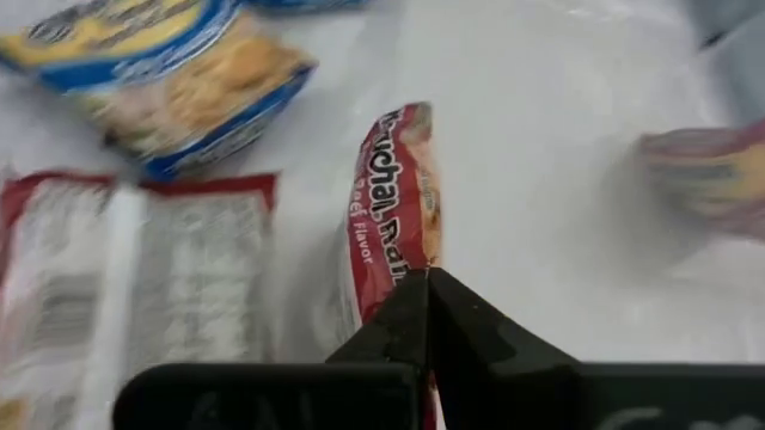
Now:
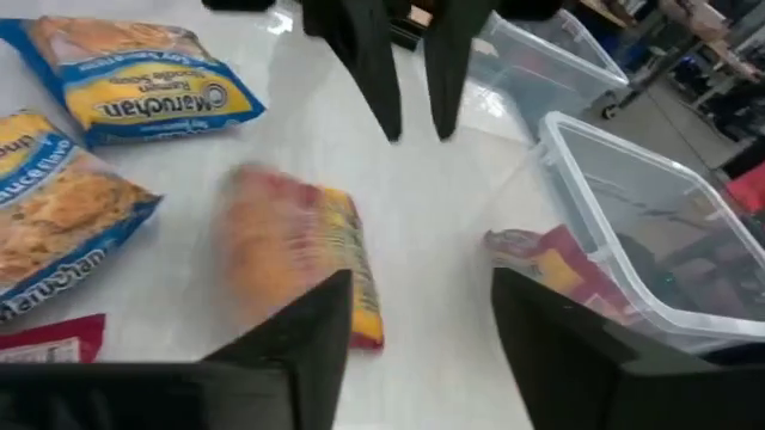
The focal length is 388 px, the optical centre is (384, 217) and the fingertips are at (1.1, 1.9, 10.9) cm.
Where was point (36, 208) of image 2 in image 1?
[212, 65]
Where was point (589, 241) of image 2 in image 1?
out of view
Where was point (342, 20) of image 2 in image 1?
out of view
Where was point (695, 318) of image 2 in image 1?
out of view
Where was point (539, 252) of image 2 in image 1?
[739, 149]
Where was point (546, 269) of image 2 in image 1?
[752, 167]
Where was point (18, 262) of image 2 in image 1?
[206, 113]
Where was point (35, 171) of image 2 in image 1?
[207, 29]
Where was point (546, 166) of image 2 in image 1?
out of view
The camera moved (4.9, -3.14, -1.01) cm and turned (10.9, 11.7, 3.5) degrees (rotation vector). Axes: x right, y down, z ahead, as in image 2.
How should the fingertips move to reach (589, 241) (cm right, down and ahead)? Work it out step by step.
Same point in image 1: out of view, so can't triangulate
Estimated depth ≈ 25.3 cm
Right of the camera = (x - centre x) × depth / focal length = (589 - 384) × 25.3 / 388 = 13.4 cm
Down from the camera = (y - centre y) × depth / focal length = (241 - 217) × 25.3 / 388 = 1.6 cm
Offset = (right, down, depth) - fingertips = (13.4, 1.6, 25.3) - (1.1, 1.9, 10.9) = (12.3, -0.3, 14.4) cm
Would the fingertips close on that exact spot? no
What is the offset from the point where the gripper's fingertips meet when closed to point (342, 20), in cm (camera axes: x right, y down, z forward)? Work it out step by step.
Same point in image 1: out of view, so can't triangulate
Estimated depth ≈ 17.2 cm
Right of the camera = (x - centre x) × depth / focal length = (342 - 384) × 17.2 / 388 = -1.9 cm
Down from the camera = (y - centre y) × depth / focal length = (20 - 217) × 17.2 / 388 = -8.7 cm
Offset = (right, down, depth) - fingertips = (-1.9, -8.7, 17.2) - (1.1, 1.9, 10.9) = (-3.0, -10.6, 6.3) cm
Would the fingertips close on that exact spot? no
